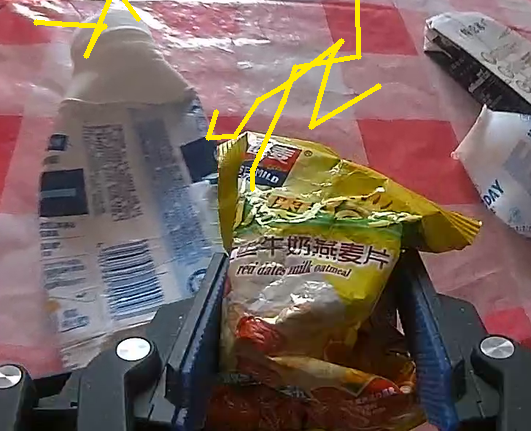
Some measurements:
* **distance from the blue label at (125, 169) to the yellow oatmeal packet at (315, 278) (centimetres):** 11.0
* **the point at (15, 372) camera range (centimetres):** 7.4
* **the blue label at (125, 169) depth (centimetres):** 17.6
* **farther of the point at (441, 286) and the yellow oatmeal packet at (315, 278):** point at (441, 286)
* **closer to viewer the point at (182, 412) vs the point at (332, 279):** point at (182, 412)
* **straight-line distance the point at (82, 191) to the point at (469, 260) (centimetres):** 16.5
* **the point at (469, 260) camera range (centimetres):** 18.4
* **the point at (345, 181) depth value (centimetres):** 11.6
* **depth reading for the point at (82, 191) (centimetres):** 16.4
